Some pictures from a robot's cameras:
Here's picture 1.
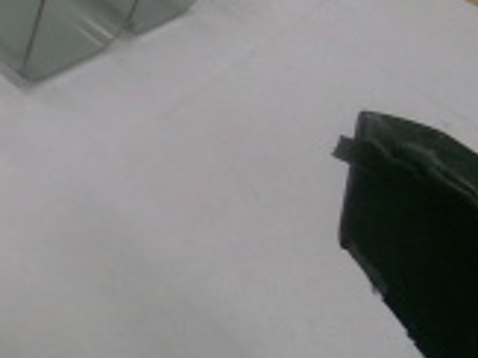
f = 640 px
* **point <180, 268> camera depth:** 184mm
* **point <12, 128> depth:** 191mm
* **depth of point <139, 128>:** 218mm
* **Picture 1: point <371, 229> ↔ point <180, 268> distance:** 90mm
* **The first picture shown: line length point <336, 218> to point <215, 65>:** 80mm
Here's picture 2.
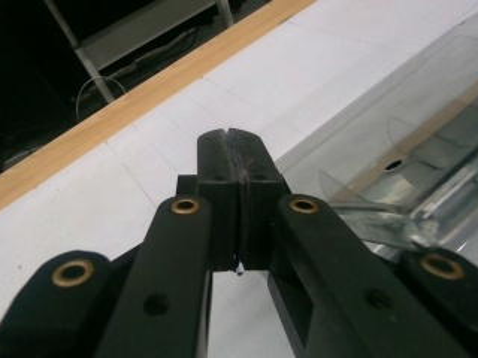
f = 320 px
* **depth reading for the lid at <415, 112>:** 231mm
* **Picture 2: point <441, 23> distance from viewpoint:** 301mm
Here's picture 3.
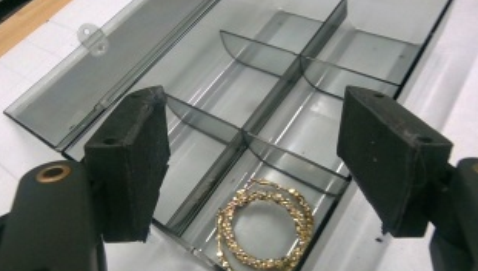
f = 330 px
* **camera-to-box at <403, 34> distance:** 213mm
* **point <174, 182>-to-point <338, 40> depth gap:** 37mm
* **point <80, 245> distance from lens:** 55mm
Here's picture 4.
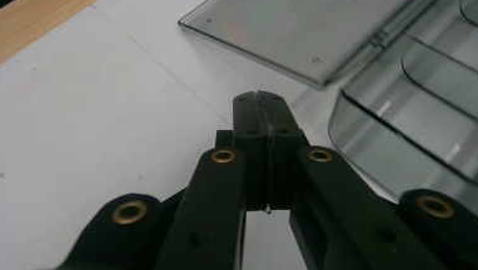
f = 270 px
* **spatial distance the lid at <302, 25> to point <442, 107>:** 94mm
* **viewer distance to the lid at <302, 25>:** 176mm
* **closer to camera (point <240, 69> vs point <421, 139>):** point <421, 139>
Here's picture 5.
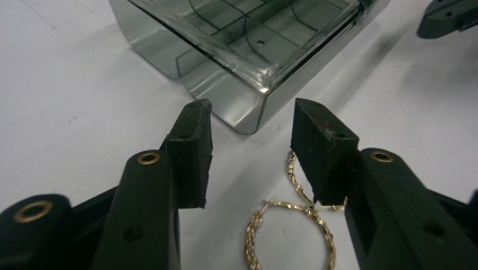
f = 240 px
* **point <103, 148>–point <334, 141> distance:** 120mm
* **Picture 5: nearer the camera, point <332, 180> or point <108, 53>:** point <332, 180>
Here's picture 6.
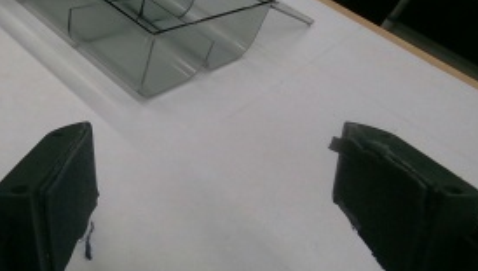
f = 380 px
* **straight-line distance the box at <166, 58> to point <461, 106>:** 291mm
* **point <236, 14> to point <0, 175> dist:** 159mm
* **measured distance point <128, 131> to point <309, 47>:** 211mm
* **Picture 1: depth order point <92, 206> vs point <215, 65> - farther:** point <215, 65>
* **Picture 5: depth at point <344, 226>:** 124mm
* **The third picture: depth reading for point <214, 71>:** 226mm
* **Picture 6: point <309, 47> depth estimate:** 346mm
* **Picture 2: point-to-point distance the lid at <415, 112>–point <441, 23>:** 129mm
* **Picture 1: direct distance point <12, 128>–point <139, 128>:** 45mm
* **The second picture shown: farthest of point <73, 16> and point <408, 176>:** point <73, 16>
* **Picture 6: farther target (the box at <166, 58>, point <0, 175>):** the box at <166, 58>
